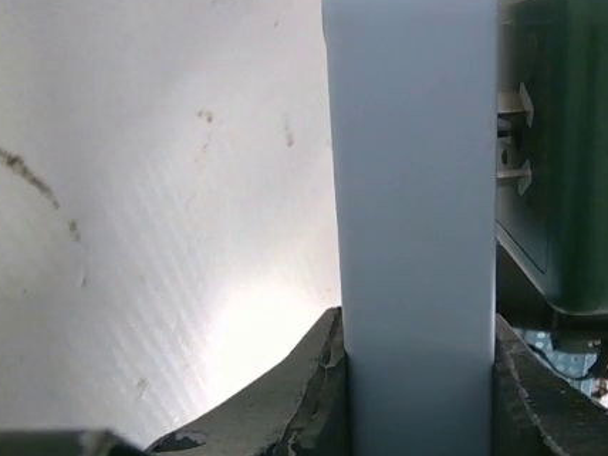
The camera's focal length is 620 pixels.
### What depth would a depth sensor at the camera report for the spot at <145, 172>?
Roughly 16 centimeters

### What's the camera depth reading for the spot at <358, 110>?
Roughly 9 centimeters

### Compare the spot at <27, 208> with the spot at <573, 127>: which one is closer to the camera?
The spot at <573, 127>

